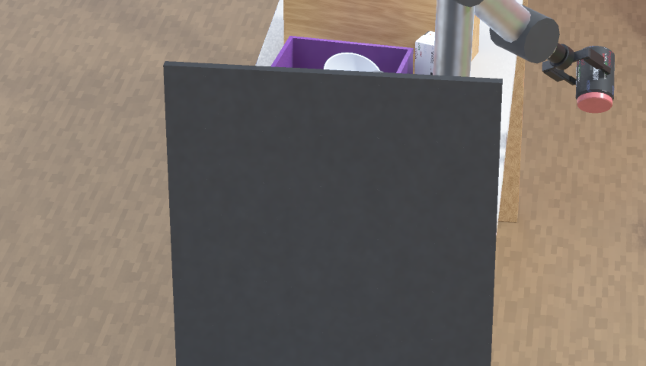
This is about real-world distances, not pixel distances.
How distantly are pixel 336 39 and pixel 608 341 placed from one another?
48.34 inches

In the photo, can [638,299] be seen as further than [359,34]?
Yes

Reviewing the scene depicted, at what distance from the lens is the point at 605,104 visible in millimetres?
4762

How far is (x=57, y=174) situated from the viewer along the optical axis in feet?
21.565

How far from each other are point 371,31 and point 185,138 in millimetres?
991

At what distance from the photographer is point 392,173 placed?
165.06 inches

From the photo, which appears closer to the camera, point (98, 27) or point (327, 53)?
point (327, 53)

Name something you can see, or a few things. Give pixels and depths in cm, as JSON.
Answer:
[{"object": "jar", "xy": [595, 83], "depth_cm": 474.5}]

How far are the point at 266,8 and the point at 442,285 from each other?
352.9 cm

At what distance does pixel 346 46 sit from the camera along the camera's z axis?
4991 mm

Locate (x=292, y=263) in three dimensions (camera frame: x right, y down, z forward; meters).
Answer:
(-0.062, 0.165, 4.321)

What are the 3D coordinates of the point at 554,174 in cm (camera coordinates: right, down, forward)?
(72.1, -2.5, 656.2)

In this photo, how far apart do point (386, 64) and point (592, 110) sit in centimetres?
51.4

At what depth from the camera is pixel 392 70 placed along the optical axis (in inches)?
196.52

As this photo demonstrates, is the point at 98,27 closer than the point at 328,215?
No

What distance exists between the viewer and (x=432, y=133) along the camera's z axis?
4.139m

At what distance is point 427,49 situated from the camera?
16.072 feet

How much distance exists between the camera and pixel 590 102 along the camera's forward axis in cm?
475.7
